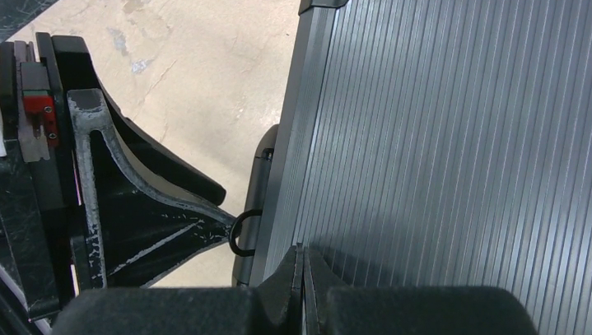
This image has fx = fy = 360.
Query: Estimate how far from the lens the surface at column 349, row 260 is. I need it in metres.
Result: I'd say 0.146 metres.
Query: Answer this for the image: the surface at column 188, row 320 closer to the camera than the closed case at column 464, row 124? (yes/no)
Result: yes
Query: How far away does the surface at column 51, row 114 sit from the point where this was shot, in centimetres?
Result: Its depth is about 11.9 centimetres.
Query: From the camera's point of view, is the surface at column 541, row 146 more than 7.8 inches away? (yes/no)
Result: no
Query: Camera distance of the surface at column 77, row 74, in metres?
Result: 0.147 metres, roughly.
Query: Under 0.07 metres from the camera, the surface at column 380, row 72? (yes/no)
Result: no
